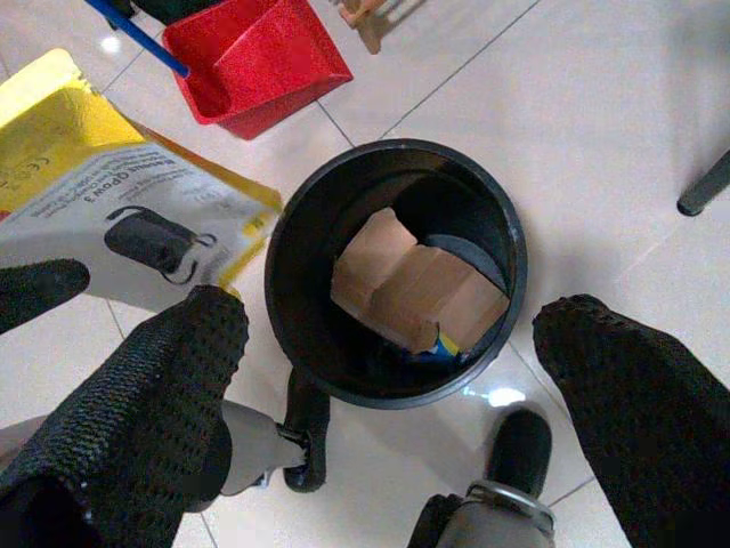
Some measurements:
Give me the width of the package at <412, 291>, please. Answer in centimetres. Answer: 13.4
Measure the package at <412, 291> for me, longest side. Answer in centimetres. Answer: 20.4
